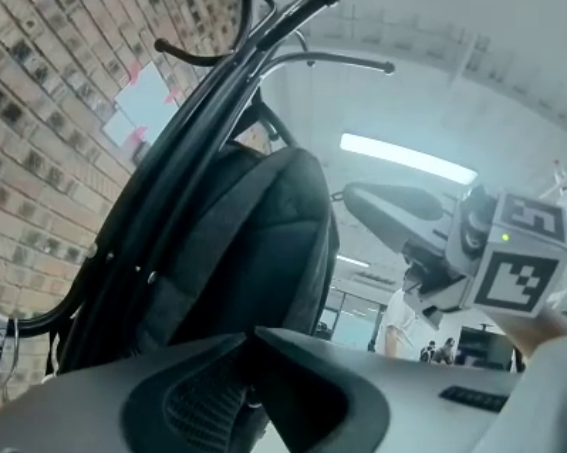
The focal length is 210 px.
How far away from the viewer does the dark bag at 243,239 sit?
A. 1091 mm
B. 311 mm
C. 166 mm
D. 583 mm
C
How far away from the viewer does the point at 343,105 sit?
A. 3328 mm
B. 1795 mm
B
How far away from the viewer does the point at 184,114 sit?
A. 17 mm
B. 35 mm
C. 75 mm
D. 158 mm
D
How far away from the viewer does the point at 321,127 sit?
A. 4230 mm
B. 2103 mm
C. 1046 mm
B
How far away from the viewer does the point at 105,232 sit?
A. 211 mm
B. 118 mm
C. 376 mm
B
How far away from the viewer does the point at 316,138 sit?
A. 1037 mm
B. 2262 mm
B
